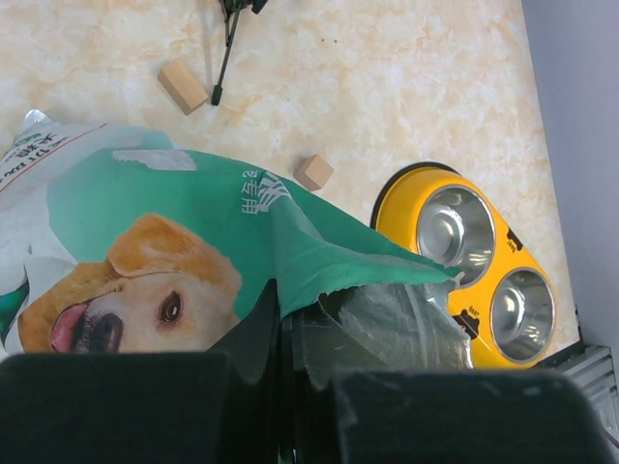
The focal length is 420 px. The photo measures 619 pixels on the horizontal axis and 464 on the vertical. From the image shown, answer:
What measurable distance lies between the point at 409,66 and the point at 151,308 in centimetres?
54.3

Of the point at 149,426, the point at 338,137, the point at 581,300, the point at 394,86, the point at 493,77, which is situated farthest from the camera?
the point at 581,300

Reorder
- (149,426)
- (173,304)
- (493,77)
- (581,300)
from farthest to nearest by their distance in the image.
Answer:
(581,300), (493,77), (173,304), (149,426)

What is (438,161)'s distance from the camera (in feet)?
2.03

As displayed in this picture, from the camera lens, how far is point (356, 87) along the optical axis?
55.7 centimetres

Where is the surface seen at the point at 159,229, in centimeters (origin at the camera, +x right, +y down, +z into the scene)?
(-6.7, -0.1, 18.4)

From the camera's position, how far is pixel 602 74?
69.5cm

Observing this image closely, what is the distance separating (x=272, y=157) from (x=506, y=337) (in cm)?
45.4

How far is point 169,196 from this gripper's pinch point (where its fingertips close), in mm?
76

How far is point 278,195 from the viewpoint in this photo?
6.40 inches

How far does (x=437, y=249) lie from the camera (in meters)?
0.60

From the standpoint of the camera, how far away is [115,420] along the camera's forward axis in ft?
0.10

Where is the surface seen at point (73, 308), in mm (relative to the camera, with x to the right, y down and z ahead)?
(-116, 38, 199)

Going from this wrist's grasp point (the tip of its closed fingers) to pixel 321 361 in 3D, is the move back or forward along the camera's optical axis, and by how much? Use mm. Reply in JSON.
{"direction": "back", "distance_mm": 71}

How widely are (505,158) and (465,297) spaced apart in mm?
257

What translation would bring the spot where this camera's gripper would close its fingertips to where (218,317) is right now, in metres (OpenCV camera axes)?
(-0.030, 0.015, 0.017)

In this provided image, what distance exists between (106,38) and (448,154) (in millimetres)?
472

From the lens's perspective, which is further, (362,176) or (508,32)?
(508,32)

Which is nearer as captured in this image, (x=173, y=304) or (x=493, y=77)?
(x=173, y=304)

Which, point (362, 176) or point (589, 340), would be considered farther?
point (589, 340)

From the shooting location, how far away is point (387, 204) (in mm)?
564

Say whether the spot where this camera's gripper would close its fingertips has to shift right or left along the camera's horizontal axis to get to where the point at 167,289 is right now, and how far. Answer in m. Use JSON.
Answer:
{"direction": "left", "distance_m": 0.054}

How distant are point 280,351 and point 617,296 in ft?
2.82

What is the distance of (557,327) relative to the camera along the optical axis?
0.73 meters

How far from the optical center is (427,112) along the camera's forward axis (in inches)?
24.05

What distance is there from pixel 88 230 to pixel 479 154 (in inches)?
23.58

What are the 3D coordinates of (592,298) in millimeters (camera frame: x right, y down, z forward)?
(500, 118, 759)
